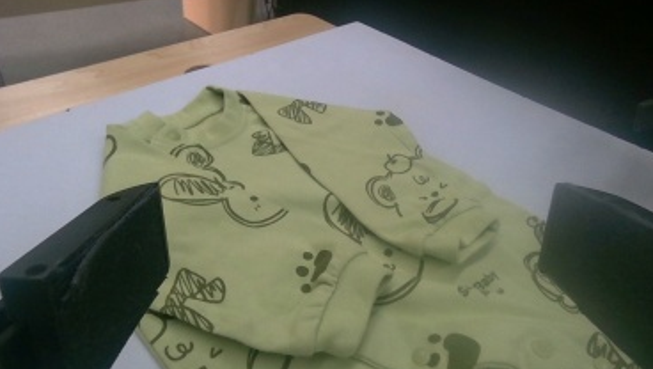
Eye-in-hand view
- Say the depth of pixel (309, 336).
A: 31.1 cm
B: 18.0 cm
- B
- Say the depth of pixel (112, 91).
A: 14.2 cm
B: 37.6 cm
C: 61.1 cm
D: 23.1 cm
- B
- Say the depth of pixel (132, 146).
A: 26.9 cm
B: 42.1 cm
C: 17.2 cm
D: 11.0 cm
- A
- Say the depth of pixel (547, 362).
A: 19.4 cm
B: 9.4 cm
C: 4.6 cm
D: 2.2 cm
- A
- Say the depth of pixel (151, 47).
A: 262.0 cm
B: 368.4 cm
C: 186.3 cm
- C
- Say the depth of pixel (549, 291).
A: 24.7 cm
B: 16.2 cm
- A
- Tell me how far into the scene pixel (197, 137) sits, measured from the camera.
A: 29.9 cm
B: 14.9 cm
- A
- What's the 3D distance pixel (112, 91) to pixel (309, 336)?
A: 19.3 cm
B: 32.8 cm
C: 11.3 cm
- B
